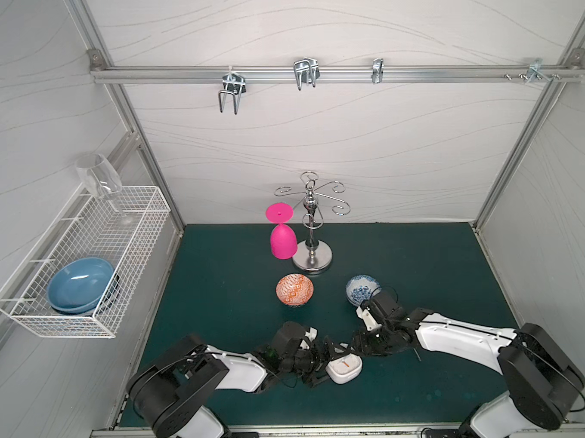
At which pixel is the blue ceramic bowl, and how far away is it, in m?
(78, 286), 0.627 m
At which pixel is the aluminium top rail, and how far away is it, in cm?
(100, 72), 77.3 cm
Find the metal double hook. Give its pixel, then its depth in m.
(234, 83), 0.795 m
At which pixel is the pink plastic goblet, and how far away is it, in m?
(285, 242), 0.925 m
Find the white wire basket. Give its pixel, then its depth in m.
(80, 280), 0.631 m
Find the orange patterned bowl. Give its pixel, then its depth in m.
(295, 289), 1.023 m
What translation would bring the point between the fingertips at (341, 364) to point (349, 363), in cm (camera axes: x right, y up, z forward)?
2.2, 0.0, 0.6
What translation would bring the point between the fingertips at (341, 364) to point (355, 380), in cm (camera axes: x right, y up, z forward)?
3.9, -4.4, 0.2
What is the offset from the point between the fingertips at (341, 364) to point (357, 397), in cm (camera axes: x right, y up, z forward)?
4.3, -8.2, -1.2
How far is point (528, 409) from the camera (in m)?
0.468
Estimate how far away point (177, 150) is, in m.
1.006
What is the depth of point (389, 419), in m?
0.795
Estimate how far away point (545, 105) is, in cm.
88.7
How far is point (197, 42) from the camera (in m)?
0.790
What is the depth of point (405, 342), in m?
0.650
